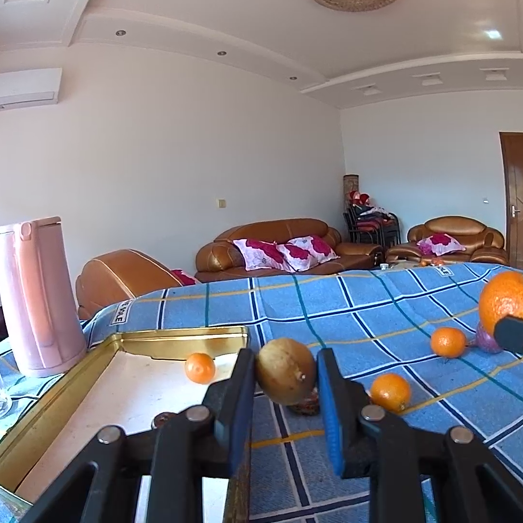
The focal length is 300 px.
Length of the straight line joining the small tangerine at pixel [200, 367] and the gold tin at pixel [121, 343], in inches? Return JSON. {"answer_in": 5.6}
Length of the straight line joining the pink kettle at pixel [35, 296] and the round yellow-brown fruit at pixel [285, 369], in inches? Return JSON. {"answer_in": 13.4}
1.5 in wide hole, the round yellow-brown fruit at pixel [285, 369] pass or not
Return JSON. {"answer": true}
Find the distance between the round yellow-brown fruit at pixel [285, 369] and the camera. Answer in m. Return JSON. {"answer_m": 0.107}
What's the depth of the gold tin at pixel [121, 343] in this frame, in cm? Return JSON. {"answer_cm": 35.3}
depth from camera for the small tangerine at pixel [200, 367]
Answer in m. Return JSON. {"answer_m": 0.299}
